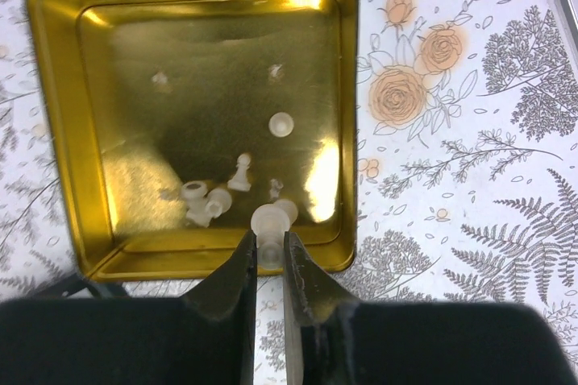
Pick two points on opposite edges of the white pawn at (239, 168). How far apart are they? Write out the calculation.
True size ≈ 2.4 cm
Edges: (239, 156), (239, 190)
Size in the image = 190 - 156 = 34 px
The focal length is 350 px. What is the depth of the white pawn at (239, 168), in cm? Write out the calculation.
Depth = focal length · true size / size in the image = 350 · 2.4 / 34 = 24.7 cm
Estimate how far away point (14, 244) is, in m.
0.261
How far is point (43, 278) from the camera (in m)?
0.268
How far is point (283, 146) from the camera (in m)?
0.241
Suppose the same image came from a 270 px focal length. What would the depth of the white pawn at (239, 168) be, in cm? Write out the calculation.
Depth = focal length · true size / size in the image = 270 · 2.4 / 34 = 19.1 cm
